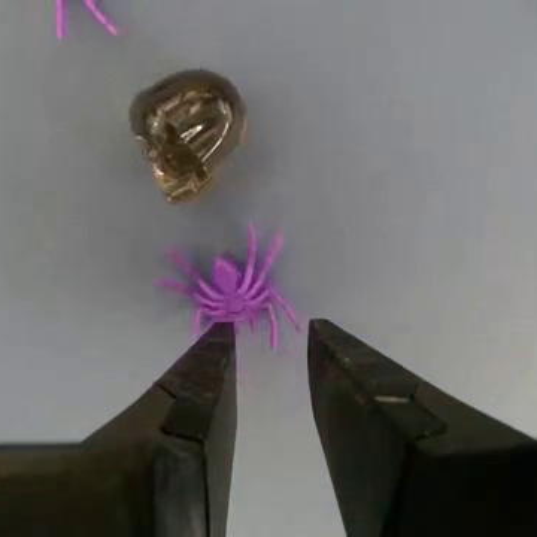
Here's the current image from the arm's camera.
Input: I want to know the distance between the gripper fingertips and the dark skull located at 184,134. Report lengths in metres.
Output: Roughly 0.051 m.
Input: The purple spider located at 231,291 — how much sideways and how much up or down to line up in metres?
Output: Slide 0.008 m to the left and 0.013 m up.
